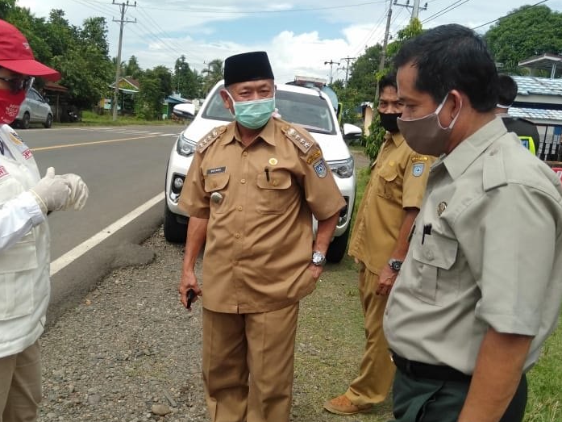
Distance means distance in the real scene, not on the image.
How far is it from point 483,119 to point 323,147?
179 inches

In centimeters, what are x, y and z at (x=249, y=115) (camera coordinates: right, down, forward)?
(-14, -41, 260)

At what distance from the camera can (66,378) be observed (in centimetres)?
332

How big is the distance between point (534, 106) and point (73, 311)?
54.4ft

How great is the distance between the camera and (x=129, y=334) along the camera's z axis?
400 centimetres

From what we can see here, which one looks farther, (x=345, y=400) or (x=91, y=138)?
(x=91, y=138)

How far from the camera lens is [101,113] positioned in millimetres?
49674

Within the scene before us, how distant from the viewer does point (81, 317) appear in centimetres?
423

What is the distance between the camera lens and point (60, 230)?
21.8 ft

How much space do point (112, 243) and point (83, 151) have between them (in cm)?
916

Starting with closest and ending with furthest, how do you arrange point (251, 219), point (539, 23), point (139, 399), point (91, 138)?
point (251, 219)
point (139, 399)
point (91, 138)
point (539, 23)

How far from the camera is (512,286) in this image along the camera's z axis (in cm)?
137

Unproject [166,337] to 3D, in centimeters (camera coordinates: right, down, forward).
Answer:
(-77, 85, 401)

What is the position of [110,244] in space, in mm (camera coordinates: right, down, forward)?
(-1769, 352, 6183)

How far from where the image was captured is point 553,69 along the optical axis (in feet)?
111

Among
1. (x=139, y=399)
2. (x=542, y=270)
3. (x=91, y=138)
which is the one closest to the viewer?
(x=542, y=270)

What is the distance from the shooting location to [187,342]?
156 inches

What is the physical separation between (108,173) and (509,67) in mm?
35070

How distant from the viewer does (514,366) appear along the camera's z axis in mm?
1422

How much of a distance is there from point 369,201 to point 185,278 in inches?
49.3

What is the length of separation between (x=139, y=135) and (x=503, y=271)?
22953mm

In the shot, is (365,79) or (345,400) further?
(365,79)

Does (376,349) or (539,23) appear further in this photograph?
(539,23)
